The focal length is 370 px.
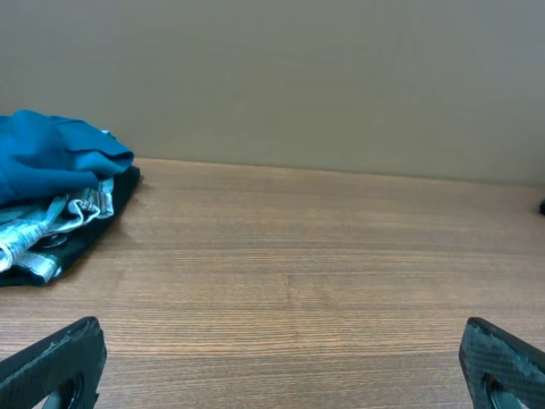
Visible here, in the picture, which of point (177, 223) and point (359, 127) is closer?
point (177, 223)

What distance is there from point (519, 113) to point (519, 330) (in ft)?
1.43

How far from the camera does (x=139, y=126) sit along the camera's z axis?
0.58m

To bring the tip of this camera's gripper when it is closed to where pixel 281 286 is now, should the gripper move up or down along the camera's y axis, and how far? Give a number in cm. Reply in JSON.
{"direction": "down", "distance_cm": 5.0}

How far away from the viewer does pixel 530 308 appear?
390 millimetres

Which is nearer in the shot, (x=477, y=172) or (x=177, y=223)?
(x=177, y=223)

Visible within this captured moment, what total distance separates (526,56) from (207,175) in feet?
1.79

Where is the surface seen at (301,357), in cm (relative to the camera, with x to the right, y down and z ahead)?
(2.4, 12.6, 30.3)

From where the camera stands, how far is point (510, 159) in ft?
2.22

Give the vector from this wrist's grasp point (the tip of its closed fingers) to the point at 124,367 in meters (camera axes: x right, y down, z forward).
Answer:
(-0.113, 0.088, 0.183)

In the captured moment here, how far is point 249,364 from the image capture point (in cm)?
29.2

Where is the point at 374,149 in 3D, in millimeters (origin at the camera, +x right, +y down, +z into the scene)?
(179, -97, 641)

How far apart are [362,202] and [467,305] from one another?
0.724 feet

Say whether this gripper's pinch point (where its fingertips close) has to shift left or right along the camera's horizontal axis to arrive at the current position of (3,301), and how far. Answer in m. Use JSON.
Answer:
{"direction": "left", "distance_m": 0.231}

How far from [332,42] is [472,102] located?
0.886 feet

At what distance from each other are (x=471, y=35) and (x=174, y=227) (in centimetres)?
52.0

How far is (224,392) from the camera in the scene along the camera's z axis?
0.883 feet

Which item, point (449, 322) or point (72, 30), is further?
point (72, 30)

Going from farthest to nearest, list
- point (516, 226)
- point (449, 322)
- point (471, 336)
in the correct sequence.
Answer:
1. point (516, 226)
2. point (449, 322)
3. point (471, 336)

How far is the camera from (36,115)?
1.369ft

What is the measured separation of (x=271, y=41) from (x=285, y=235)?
0.28 meters

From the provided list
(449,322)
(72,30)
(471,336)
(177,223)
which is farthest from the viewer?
(72,30)

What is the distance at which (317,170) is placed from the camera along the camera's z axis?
0.64 meters

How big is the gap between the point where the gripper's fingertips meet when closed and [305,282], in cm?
29.5

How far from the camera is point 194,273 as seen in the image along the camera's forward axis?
0.38 metres

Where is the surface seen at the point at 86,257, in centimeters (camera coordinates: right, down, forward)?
(-18.8, 5.4, 38.0)

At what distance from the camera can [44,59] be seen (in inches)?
20.42
